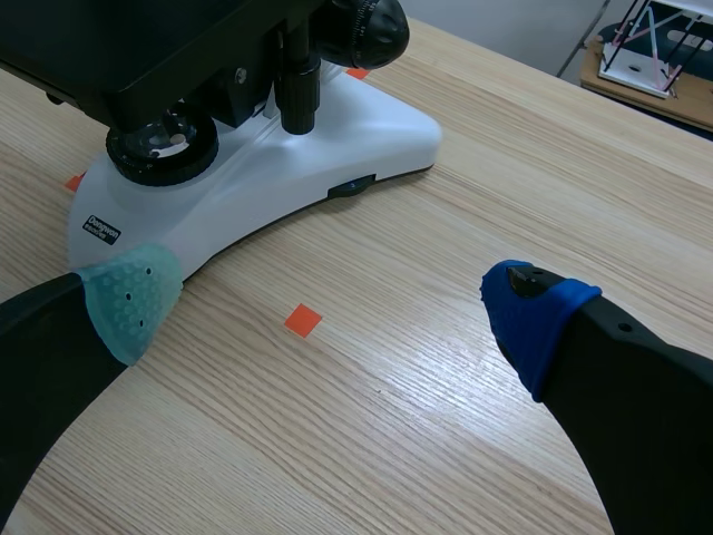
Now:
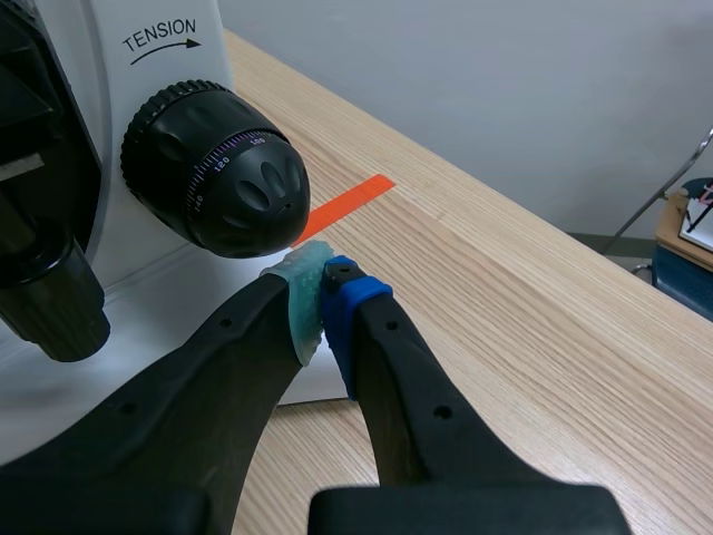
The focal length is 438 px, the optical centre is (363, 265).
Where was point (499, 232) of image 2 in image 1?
[478, 68]
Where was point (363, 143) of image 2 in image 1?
hidden
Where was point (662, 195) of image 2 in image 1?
[582, 45]
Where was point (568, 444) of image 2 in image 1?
[547, 181]
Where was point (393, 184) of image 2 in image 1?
hidden
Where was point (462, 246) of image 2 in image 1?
[456, 81]
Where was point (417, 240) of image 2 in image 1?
[423, 81]
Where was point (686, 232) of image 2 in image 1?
[603, 71]
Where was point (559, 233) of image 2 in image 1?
[519, 64]
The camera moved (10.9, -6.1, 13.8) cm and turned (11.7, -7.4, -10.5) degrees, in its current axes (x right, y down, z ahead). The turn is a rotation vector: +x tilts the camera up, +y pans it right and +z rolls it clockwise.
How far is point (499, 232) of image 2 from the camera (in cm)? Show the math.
Match in image 1: (478, 68)
Lens distortion: small
Corrected for the turn = (478, 68) rotated by (-11.7, 7.4, 10.5) degrees = (557, 189)
Parallax in x = 557 - 499 = 58 px
Pixels from centre = 557 - 363 = 194 px
Depth = (focal length × move right - pixels from centre × move ahead) / parallax = (438 × 10.9 - 194 × 13.8) / 58 = (4774.2 - 2677.2) / 58 = 2097 / 58 = 36.2 cm
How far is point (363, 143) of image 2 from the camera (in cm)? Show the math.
Match in image 1: hidden, so can't triangulate
Estimated depth ≈ 43.0 cm
